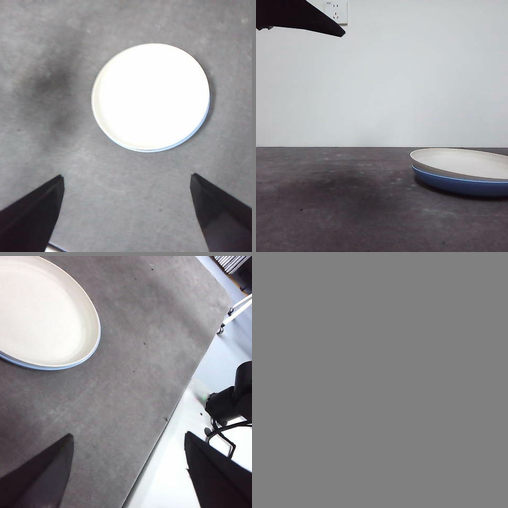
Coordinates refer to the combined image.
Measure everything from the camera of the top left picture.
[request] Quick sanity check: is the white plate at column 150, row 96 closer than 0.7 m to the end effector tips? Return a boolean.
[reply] True
